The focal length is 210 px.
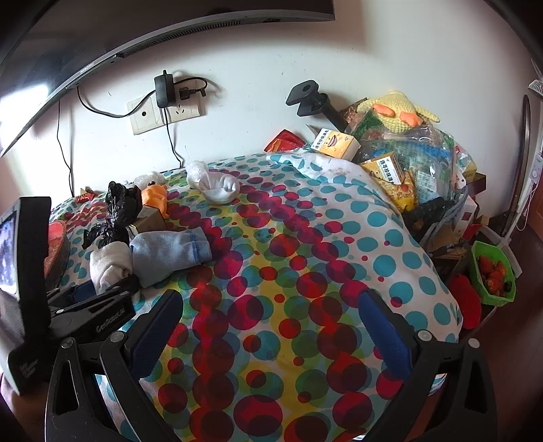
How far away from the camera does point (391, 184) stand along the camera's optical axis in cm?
28.9

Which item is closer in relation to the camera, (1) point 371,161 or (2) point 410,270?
(2) point 410,270

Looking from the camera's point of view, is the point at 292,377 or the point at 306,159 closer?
the point at 292,377

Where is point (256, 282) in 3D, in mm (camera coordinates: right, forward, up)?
(-13, 196, -49)

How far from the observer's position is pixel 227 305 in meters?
0.182

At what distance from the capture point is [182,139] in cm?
42.3

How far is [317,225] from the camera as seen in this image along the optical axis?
25.7 cm

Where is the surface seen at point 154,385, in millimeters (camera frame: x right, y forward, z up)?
(-98, 119, -129)

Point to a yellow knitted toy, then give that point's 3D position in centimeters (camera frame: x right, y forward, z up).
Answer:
[397, 112], at (24.8, 30.6, 23.1)

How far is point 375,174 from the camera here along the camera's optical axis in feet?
1.041

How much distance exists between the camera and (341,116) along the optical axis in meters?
0.397

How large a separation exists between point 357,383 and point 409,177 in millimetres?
334

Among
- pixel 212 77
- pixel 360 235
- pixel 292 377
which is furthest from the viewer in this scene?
pixel 212 77

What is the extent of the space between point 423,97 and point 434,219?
44.2 cm

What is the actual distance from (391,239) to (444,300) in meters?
0.094

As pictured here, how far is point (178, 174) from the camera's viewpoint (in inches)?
17.28

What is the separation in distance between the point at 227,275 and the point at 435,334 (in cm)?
21.3

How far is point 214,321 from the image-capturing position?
0.170m

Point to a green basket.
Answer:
[491,271]
